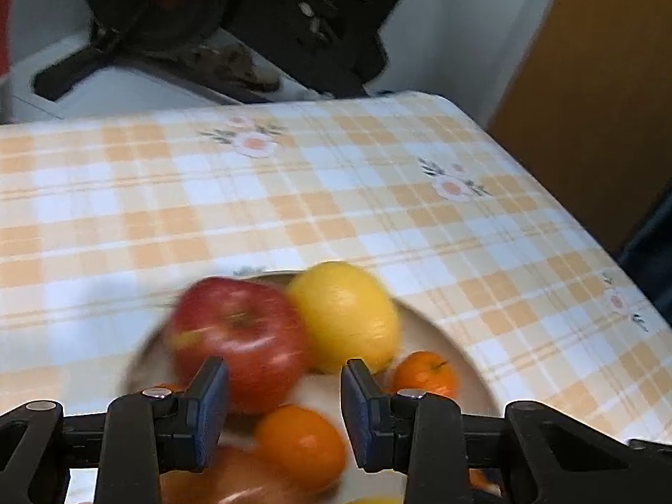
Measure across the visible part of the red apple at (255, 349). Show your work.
Physical size ≈ 6.4 cm
Endpoints: (174, 307), (304, 375)
Apparent size = √((304 - 174)² + (375 - 307)²) = 147 px
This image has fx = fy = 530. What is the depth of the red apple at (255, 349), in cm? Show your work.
Distance from the camera = focal length · physical size / apparent size = 530 · 6.4 / 147 = 23.1 cm
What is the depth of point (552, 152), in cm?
74.7
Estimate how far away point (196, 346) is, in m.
0.216
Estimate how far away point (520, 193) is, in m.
0.462
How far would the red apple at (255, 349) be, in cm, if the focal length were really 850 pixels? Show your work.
Distance from the camera = focal length · physical size / apparent size = 850 · 6.4 / 147 = 37.0 cm
